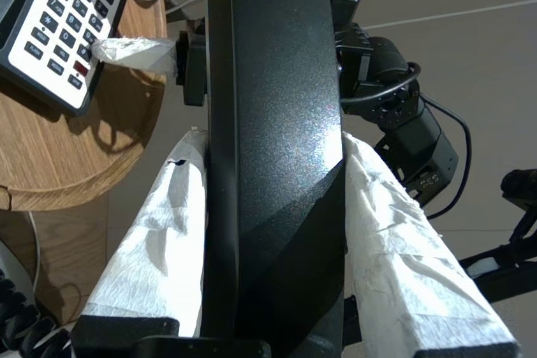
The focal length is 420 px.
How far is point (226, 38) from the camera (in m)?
0.101
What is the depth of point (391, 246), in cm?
7.5
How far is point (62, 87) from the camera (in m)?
0.339
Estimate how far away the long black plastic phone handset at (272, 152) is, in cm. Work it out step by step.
True size ~ 3.2 cm
Opposite edges: (209, 152), (342, 153)
Size in pixels = sqrt((342 - 209)**2 + (153 - 152)**2) = 133 px
Depth = focal length * true size / size in pixels = 420 * 3.2 / 133 = 10.1 cm
